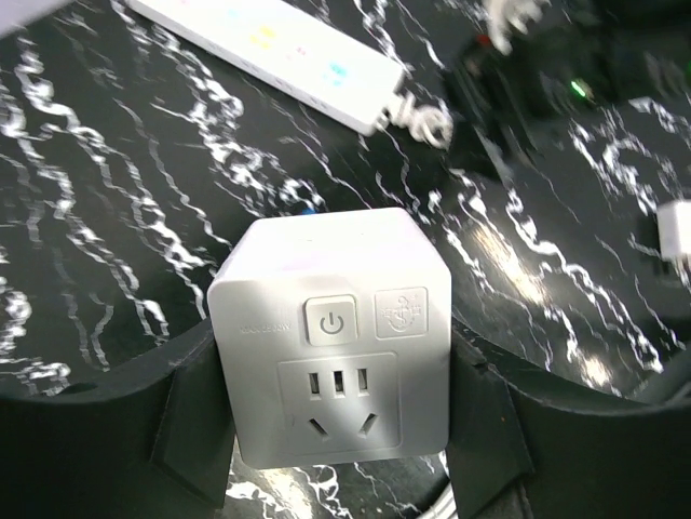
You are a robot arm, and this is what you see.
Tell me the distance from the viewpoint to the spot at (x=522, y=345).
0.431 metres
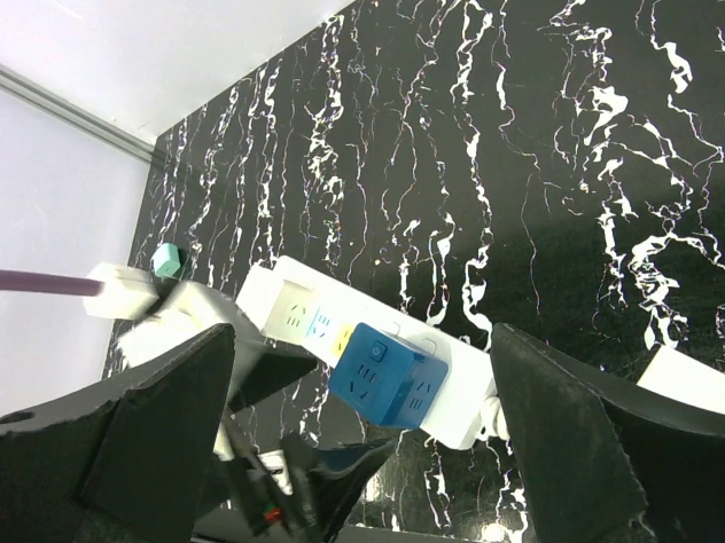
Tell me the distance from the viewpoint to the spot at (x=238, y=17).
0.717 metres
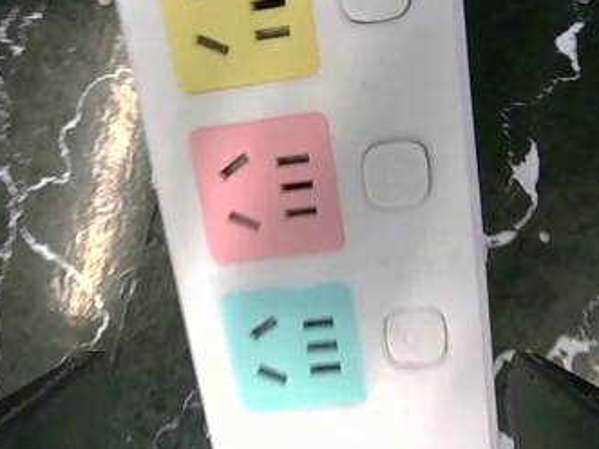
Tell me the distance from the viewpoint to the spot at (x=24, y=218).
0.217 metres
